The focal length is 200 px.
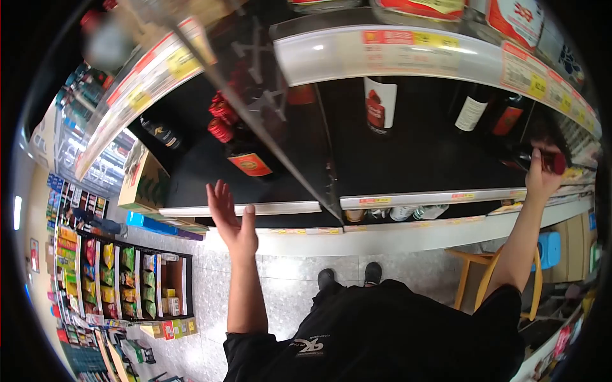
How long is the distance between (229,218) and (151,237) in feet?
8.806

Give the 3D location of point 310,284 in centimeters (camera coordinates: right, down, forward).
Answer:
(-2.4, 64.8, 139.7)

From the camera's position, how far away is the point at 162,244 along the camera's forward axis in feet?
5.960

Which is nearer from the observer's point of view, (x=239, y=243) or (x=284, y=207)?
(x=239, y=243)

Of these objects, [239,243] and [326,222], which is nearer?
[239,243]

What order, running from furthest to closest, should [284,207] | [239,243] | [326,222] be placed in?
1. [326,222]
2. [284,207]
3. [239,243]

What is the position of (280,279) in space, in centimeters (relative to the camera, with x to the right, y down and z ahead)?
(-26.1, 64.0, 145.2)

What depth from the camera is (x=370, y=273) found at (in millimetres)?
1289

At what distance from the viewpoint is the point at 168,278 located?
1533 mm

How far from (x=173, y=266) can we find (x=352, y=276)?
1.769 meters

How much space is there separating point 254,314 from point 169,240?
217.6 cm

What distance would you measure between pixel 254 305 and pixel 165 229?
70.8 centimetres

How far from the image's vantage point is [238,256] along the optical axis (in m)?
0.324

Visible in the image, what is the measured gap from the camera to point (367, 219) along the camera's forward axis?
0.618m

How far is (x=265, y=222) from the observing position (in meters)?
0.674

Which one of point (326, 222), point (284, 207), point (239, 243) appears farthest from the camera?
point (326, 222)

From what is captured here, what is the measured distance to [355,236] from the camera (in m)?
0.668

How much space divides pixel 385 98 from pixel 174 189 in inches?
25.20

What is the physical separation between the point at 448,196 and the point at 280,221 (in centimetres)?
52.0

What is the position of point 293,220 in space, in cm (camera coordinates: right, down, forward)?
(-6.6, 6.9, 65.4)

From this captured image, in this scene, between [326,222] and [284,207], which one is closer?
[284,207]

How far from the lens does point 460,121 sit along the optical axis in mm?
313

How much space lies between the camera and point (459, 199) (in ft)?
1.091
